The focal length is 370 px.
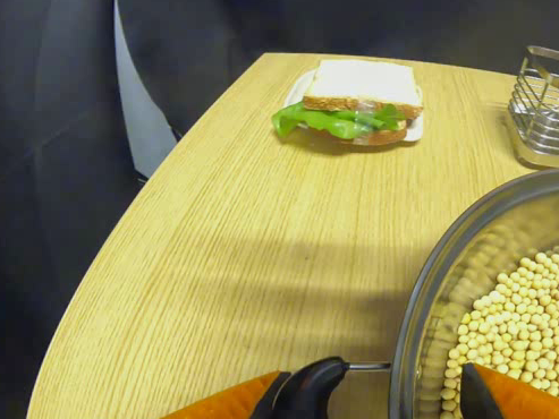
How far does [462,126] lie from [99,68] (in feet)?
1.770

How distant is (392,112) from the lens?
0.271 m

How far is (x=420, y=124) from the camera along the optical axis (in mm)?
299

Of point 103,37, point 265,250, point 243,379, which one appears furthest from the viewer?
point 103,37

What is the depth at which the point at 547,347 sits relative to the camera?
0.453 ft

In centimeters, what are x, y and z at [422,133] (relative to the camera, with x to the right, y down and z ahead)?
(12.3, -7.7, 29.3)

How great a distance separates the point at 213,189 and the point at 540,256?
23.5cm

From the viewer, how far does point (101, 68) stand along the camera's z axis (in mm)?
501

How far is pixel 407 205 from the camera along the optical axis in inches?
9.62

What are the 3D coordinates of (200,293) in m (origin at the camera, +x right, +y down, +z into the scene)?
(-0.050, 0.057, 0.211)

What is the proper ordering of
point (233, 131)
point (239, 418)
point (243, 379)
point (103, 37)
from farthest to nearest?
point (103, 37) → point (233, 131) → point (243, 379) → point (239, 418)

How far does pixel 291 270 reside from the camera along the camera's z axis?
217 millimetres

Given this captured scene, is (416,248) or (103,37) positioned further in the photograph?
(103,37)

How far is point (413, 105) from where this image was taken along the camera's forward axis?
10.56 inches

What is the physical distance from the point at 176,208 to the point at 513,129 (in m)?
0.308

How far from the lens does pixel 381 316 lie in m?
0.186

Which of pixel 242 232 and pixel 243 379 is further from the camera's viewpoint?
pixel 242 232

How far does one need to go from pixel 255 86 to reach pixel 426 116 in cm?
20.2

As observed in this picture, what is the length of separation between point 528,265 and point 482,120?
21.3cm

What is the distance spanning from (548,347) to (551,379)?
2.1 centimetres

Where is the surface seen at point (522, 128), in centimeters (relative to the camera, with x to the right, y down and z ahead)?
(21.6, -8.6, 26.8)

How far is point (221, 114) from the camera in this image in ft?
1.187
